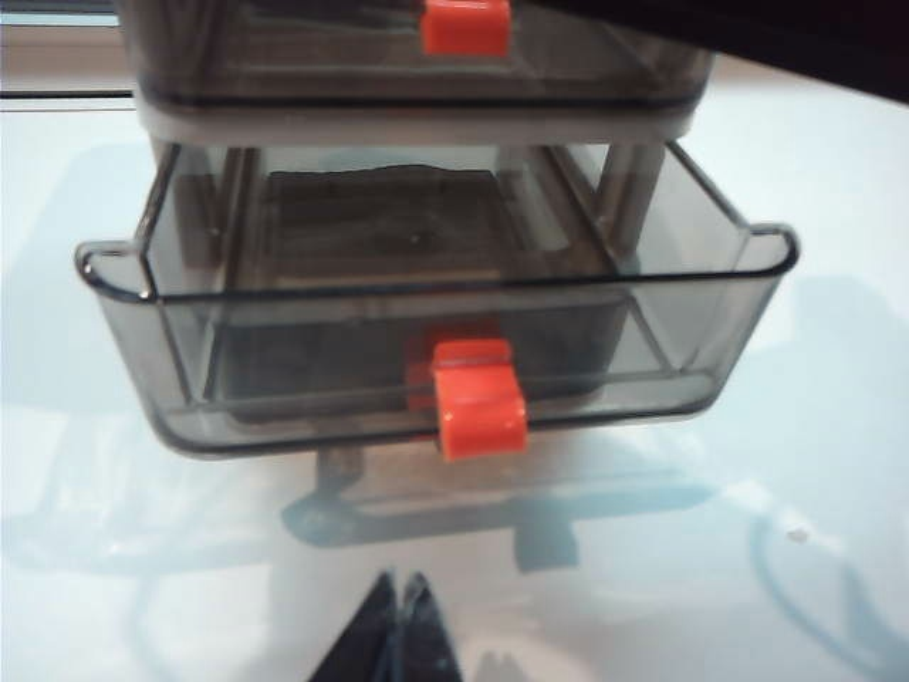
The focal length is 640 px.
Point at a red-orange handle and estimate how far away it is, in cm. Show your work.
Location: (476, 405)
Endpoints: (436, 401), (522, 391)
Apparent span = sqrt((522 - 436)^2 + (401 - 391)^2) = 87 px
True span: about 1.7 cm
Distance = focal length * true span / apparent span = 640 * 1.7 / 87 = 12.5 cm
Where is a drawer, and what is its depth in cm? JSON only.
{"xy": [426, 128], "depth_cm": 14.2}
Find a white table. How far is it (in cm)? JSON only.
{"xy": [824, 426], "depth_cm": 23.9}
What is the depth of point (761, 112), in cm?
49.8
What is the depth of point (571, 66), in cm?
13.9
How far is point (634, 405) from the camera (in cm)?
14.9
